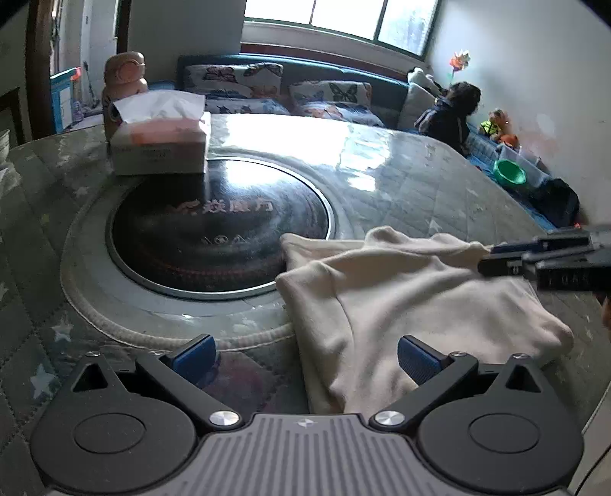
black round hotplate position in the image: (x=217, y=228)
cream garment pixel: (x=420, y=298)
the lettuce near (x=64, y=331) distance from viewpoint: can't see any lettuce
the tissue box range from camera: 0.276 meters
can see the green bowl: yep
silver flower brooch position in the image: not in frame
